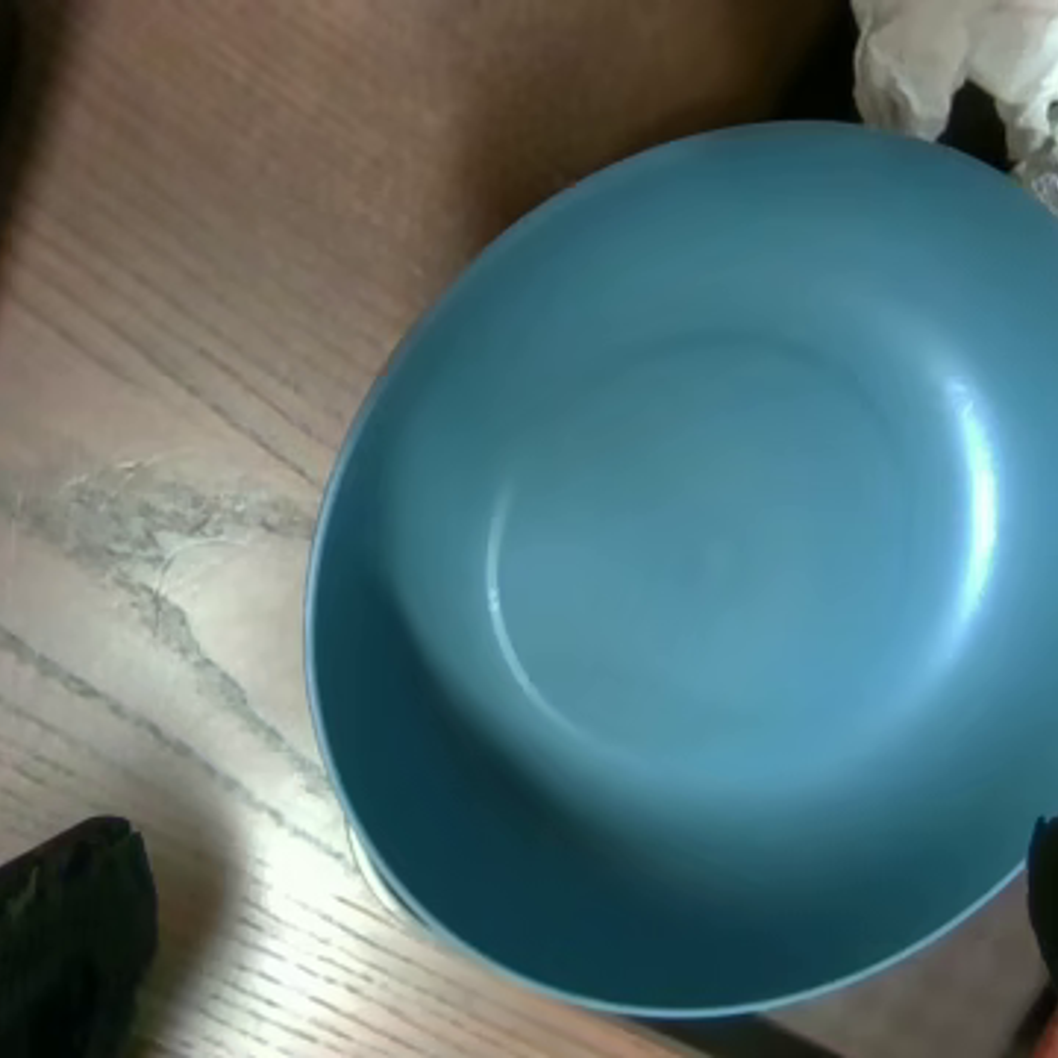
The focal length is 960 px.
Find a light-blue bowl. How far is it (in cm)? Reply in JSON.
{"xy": [747, 530], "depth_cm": 25.4}
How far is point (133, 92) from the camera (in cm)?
21.9
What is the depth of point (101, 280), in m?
0.23
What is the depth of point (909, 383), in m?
0.24
